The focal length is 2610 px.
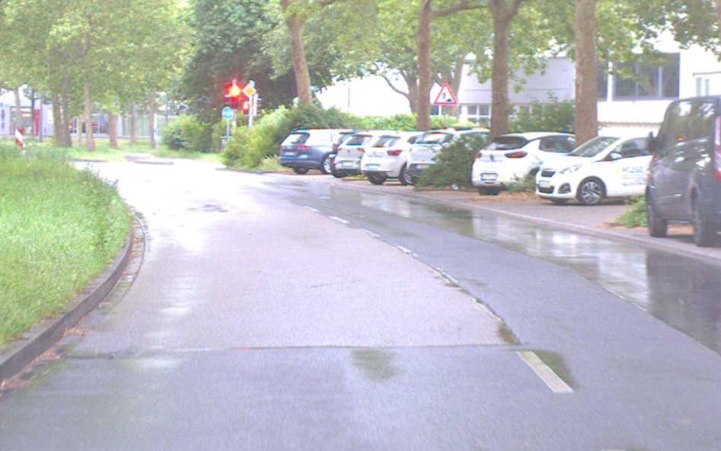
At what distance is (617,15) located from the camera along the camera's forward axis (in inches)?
2722

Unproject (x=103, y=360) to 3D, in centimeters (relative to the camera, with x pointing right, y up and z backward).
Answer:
(-183, -96, -1879)

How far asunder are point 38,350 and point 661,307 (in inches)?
276

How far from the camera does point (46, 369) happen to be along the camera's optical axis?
1793 centimetres

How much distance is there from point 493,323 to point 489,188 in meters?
40.6

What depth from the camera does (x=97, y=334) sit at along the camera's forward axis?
20.7m

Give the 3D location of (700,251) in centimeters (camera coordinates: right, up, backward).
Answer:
(434, -33, -3320)

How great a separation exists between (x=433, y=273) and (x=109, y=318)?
647cm

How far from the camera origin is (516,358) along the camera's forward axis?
18187 mm

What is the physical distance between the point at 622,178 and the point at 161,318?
3069cm

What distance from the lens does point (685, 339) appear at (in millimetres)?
19514

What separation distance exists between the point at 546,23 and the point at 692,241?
145 ft

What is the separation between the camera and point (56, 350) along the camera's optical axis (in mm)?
18319

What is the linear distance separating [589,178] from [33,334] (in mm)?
34408

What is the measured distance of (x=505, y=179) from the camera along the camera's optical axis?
56586 millimetres

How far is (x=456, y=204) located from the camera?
6264 cm

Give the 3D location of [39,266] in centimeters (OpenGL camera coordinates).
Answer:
(-286, -36, -2342)

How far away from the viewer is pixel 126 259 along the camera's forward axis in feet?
90.2
